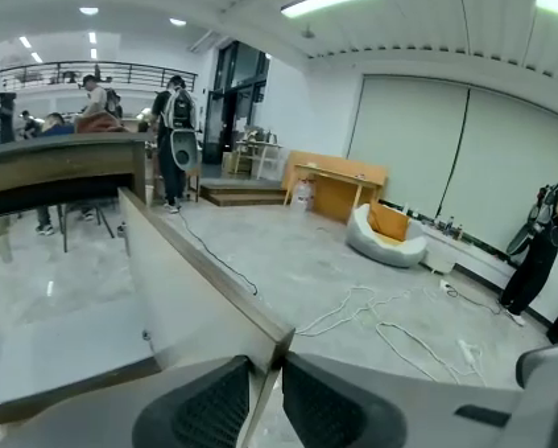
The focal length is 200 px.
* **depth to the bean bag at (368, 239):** 2.00m
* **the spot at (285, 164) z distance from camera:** 4.24m
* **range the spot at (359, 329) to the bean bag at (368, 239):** 1.19m
